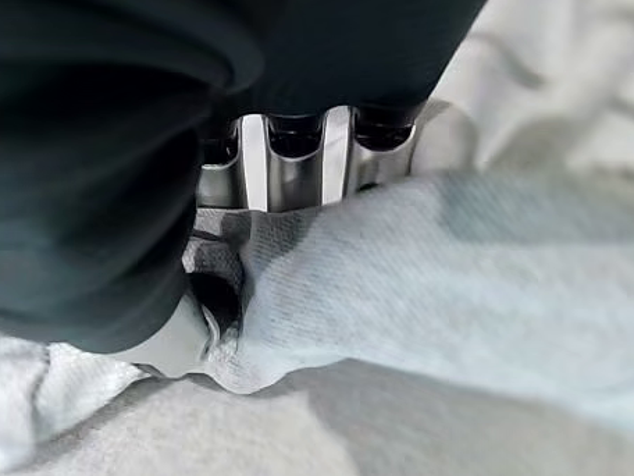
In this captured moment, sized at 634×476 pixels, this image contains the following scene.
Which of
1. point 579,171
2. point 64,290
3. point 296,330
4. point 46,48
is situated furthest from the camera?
point 579,171

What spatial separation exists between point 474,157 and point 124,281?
0.125m

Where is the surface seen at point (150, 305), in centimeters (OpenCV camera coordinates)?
(-3.0, 1.2, 7.5)

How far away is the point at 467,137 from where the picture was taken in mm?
151

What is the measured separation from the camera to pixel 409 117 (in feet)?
0.331

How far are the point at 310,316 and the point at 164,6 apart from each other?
6.5 centimetres

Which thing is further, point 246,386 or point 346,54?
point 246,386

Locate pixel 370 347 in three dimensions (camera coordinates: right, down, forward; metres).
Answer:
(0.011, 0.024, 0.098)

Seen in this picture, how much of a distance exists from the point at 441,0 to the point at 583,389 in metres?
0.108

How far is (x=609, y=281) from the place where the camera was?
11.7 cm

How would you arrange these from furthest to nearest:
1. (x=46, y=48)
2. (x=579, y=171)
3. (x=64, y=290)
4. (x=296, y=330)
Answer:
(x=579, y=171), (x=296, y=330), (x=64, y=290), (x=46, y=48)

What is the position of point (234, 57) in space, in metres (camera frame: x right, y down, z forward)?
(-0.012, -0.026, 0.063)

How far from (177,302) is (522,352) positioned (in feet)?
0.286

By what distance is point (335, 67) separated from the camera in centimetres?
7.7

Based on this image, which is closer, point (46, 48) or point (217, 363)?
point (46, 48)

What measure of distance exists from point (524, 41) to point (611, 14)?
36 mm

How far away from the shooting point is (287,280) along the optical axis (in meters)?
0.095

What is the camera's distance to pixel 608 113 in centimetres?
19.0

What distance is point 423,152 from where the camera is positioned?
0.446 ft

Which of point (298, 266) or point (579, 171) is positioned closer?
point (298, 266)

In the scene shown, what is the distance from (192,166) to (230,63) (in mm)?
17

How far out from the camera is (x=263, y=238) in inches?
3.94

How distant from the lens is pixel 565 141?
0.187 m
